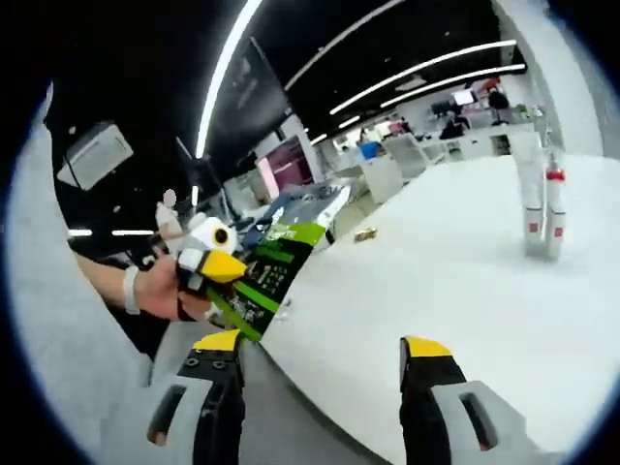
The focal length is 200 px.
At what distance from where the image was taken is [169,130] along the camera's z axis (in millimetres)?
1994

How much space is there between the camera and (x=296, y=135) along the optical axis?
65.9 centimetres

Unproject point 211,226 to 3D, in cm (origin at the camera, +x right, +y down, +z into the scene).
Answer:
(-15.6, -2.3, 25.6)

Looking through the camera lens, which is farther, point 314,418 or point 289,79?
point 289,79

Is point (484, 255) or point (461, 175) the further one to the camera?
point (461, 175)

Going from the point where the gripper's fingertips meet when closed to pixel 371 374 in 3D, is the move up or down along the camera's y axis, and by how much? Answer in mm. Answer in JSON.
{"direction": "down", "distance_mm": 101}

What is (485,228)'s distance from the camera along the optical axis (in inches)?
12.88

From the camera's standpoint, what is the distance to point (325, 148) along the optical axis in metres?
5.26

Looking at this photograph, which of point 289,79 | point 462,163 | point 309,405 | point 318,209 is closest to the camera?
point 318,209

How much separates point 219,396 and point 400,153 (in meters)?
2.17

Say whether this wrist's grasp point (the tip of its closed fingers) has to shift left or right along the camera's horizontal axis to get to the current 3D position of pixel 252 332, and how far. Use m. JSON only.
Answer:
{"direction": "left", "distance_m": 0.055}

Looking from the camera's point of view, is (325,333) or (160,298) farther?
(325,333)

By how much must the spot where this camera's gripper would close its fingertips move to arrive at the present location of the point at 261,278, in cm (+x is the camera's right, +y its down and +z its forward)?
(-5.7, -2.9, 1.7)

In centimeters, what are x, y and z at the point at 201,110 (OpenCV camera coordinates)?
(-173.2, -186.6, 206.8)

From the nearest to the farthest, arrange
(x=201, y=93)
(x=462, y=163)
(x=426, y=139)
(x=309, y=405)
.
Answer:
(x=309, y=405), (x=462, y=163), (x=201, y=93), (x=426, y=139)

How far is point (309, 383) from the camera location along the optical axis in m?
0.22

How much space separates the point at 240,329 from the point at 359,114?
6.22 m

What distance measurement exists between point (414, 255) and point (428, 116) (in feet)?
19.25

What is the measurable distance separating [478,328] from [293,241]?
23.6 cm

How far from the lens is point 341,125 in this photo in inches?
200.13

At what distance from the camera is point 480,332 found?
173mm

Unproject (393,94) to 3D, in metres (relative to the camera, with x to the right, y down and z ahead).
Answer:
(2.016, -4.247, 4.491)

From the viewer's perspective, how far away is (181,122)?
6.659 feet

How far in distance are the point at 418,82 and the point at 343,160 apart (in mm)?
3901

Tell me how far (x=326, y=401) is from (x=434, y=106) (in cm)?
608.4

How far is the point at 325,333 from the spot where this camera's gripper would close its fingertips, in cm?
19.2

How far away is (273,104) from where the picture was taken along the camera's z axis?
20.89 inches
